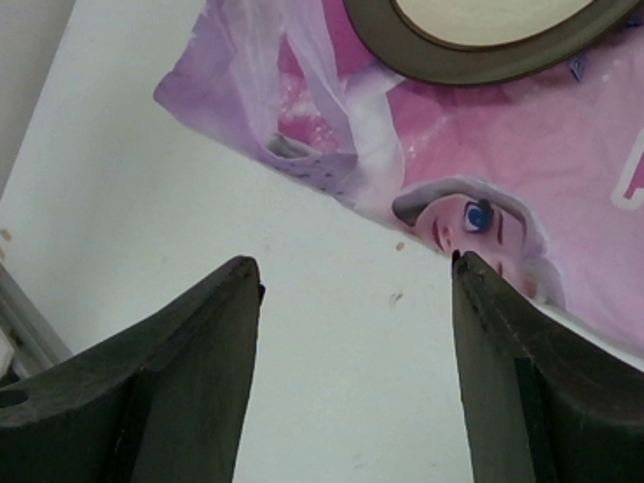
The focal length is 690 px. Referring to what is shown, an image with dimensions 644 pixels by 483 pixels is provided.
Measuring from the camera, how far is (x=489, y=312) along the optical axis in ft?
0.347

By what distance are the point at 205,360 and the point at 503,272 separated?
22.1 centimetres

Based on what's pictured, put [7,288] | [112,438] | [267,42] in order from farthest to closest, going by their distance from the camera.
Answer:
1. [7,288]
2. [267,42]
3. [112,438]

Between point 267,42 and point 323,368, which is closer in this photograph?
point 323,368

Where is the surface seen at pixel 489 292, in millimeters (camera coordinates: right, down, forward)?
(28, 8, 115)

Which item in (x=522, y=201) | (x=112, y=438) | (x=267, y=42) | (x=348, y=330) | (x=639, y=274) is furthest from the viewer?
(x=267, y=42)

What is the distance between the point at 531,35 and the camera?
310mm

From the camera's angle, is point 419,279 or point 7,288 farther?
point 7,288

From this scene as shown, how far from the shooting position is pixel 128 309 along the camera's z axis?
1.785 ft

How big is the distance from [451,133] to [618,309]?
4.70 inches

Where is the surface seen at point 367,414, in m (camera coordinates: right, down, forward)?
(0.024, 0.089, 0.367)

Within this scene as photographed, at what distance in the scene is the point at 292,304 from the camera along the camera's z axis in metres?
0.420

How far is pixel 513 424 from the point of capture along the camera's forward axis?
81 millimetres

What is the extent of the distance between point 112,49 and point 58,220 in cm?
16.5

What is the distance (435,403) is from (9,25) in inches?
24.26

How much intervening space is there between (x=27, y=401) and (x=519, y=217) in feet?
0.819

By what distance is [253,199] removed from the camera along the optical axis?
0.462 metres

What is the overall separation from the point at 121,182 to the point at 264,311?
0.219 m

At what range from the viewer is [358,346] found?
378mm

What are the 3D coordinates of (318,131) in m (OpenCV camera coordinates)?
(-0.002, -0.064, 0.400)

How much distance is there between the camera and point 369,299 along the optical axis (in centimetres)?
37.8

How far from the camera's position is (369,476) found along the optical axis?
1.181ft

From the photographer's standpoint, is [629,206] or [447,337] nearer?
[629,206]
